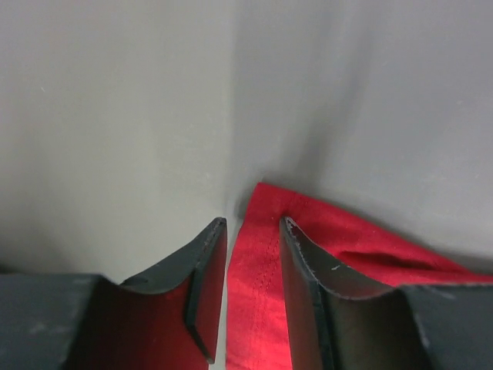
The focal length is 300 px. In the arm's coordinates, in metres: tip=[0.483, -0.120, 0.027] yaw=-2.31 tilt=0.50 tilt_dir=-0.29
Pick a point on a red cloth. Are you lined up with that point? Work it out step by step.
Red cloth: at (257, 342)
Spot straight below the gripper: (253, 220)
Offset right in the image ≈ 0.001 m
Offset up in the image ≈ -0.094 m
Image right, in the arm's axes = (cos(yaw), sin(yaw)) = (cos(-2.31), sin(-2.31)) = (-0.674, -0.739)
Image up, in the arm's axes = (-sin(yaw), cos(yaw)) = (0.739, -0.674)
Move = offset right × image right + offset up × image up = 0.001 × (-0.674, -0.739) + (-0.094) × (0.739, -0.674) = (-0.070, 0.063) m
Target = tip + move = (0.483, -0.120) + (-0.070, 0.063) = (0.413, -0.057) m
Length of the move = √((-0.070)² + 0.063²) = 0.094 m
Lined up (within 0.02 m)? 0.094 ≥ 0.02, so no
